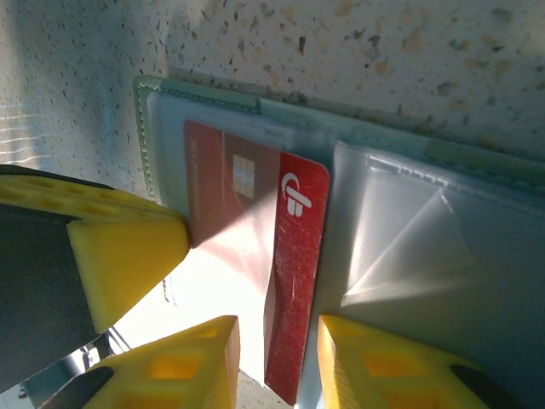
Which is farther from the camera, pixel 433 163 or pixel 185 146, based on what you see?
pixel 185 146

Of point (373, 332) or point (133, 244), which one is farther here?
point (133, 244)

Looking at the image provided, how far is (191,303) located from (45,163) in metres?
0.207

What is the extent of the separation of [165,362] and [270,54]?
75mm

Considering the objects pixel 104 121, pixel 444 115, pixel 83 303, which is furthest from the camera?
pixel 104 121

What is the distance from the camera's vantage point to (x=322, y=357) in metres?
0.086

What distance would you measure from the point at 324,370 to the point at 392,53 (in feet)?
0.239

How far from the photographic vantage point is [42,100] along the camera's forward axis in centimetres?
22.1

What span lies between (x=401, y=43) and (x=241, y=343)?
0.354 feet

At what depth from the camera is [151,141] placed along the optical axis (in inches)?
5.05

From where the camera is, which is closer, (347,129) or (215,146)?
(347,129)

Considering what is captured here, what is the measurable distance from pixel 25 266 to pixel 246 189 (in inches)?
2.41

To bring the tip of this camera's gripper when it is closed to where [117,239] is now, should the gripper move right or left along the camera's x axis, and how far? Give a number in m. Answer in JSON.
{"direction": "left", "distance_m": 0.047}

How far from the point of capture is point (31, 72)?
0.707 ft

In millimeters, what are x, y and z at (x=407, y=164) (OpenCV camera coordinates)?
(26, -8, 63)

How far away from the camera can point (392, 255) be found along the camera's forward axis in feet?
0.231

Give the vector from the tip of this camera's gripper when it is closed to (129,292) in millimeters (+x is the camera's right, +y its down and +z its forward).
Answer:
(-46, -9, 8)

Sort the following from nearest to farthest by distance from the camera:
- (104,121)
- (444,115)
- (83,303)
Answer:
1. (444,115)
2. (83,303)
3. (104,121)

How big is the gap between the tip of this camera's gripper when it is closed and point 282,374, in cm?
2.6

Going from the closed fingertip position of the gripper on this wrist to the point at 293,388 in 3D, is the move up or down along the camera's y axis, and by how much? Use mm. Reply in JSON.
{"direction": "down", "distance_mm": 24}

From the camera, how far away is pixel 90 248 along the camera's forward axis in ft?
0.296

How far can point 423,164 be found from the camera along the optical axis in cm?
6.2

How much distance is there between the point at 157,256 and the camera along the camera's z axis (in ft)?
0.356

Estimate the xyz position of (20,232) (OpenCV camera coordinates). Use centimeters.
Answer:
(-6.5, 0.6, 8.4)

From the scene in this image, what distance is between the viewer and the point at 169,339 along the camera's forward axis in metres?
0.075

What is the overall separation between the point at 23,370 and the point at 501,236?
122 mm

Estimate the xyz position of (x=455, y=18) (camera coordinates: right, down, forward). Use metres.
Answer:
(0.030, -0.031, 0.054)
